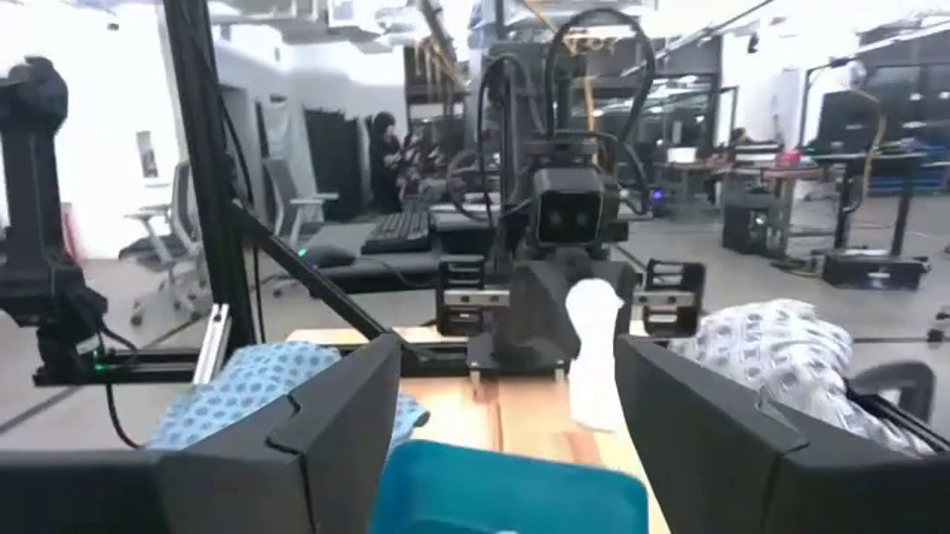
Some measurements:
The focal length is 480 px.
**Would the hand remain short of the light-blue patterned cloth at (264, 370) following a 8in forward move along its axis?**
yes

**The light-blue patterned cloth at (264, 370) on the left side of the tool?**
yes

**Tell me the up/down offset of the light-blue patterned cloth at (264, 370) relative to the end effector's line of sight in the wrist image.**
7.2in down

